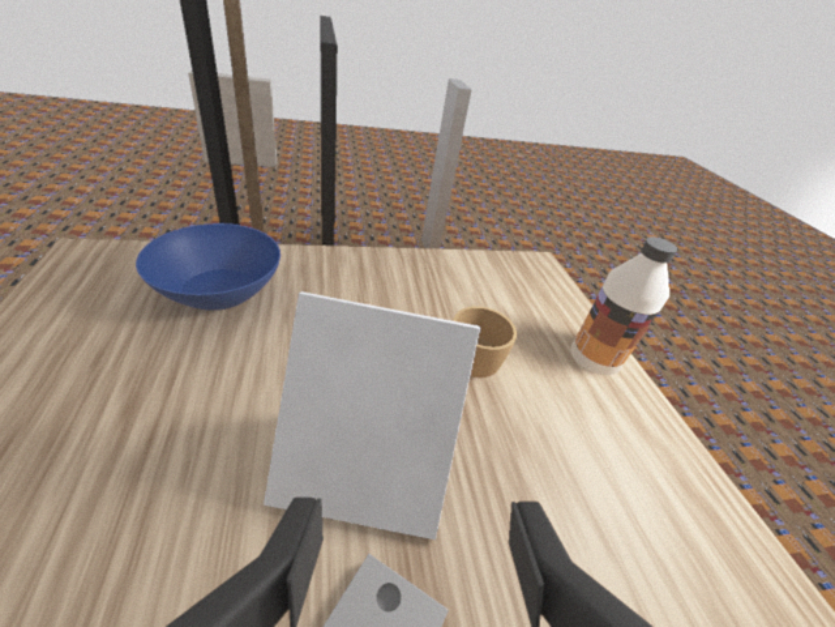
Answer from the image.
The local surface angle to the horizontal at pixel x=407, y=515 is 56°.
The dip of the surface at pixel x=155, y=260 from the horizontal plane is 59°.
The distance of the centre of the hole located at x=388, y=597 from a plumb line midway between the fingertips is 3.8 cm.
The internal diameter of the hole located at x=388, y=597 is 1.7 cm.
